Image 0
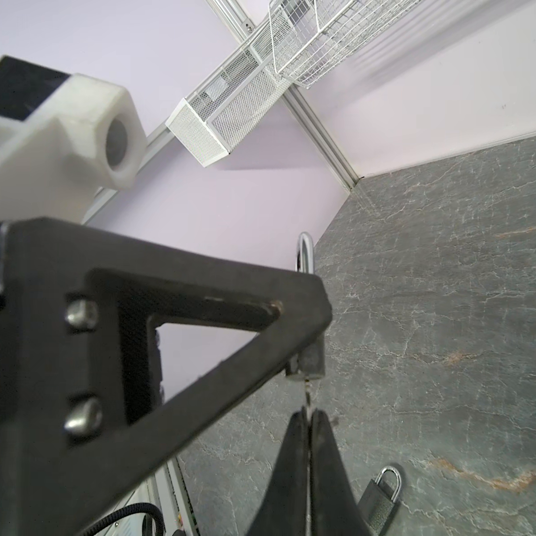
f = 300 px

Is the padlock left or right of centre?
right
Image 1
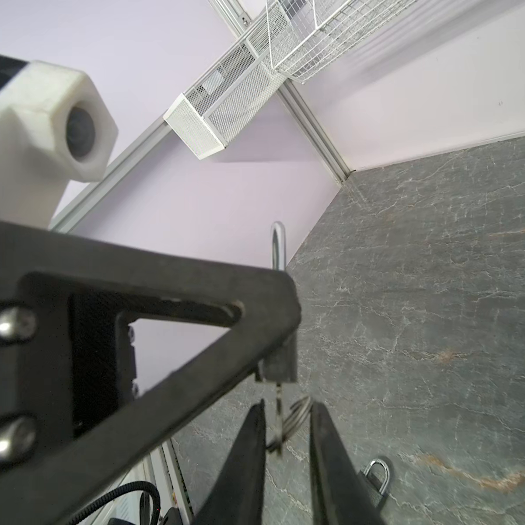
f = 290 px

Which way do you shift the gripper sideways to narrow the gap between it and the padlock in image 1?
right
